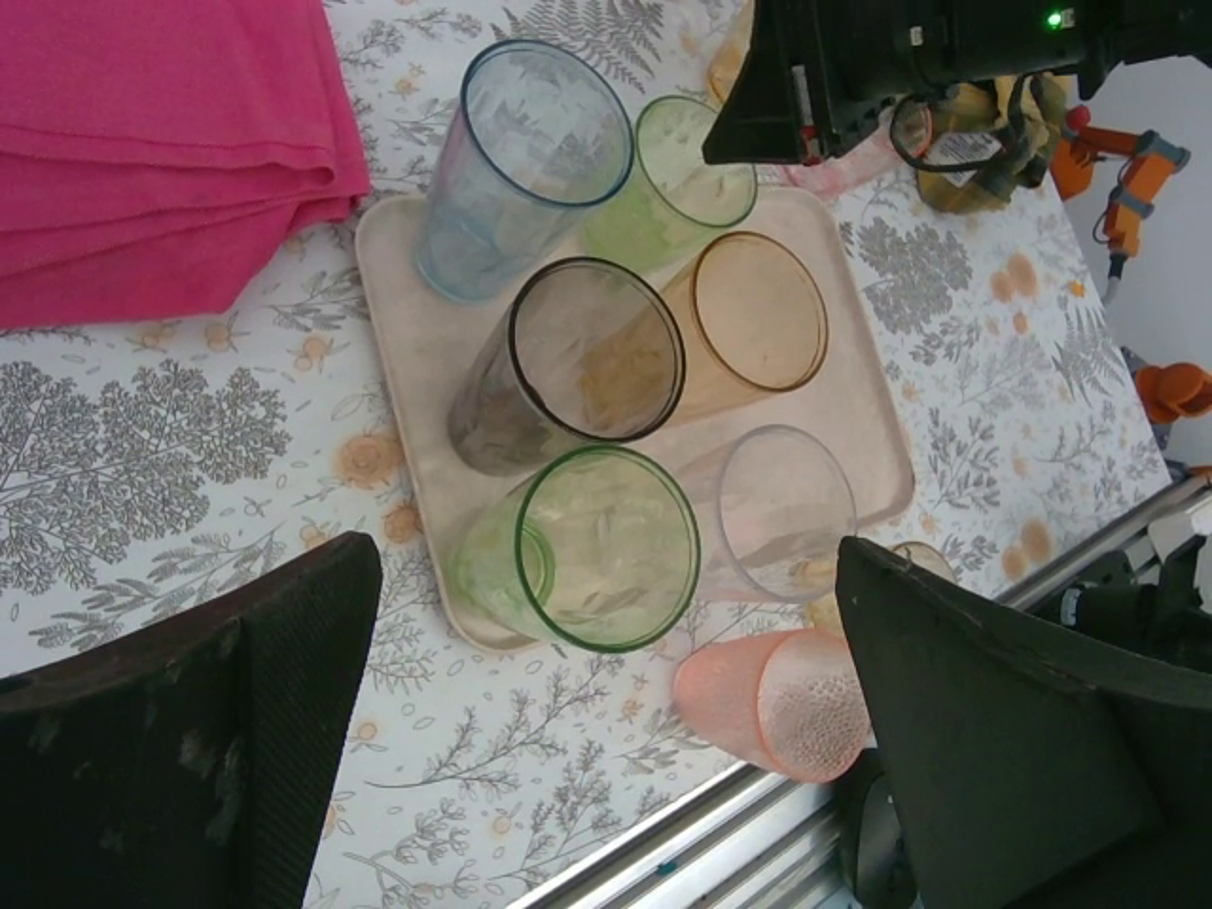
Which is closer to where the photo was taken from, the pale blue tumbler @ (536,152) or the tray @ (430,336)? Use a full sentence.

Between the pale blue tumbler @ (536,152) and the tray @ (430,336), the one that comes first in depth is the pale blue tumbler.

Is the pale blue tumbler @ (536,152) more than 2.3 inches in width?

Yes.

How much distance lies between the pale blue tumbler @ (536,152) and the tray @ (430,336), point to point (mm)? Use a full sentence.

The Euclidean distance from the pale blue tumbler @ (536,152) to the tray @ (430,336) measures 121 millimetres.

